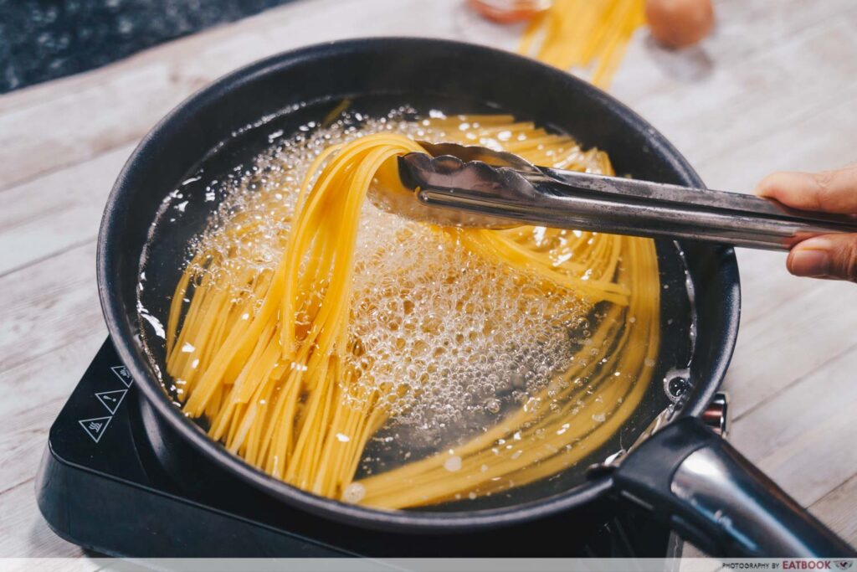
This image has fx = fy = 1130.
How distant is the black stove top located at (243, 520) from the frying pan rim located at (277, 485)? about 4.4 centimetres
Estimate, in the real 3D scene, the distance from the surface at (351, 431) to the surface at (554, 181). about 14.7 centimetres
How long would a straight line from the surface at (303, 229) to the surface at (137, 267) be? about 8.6 centimetres
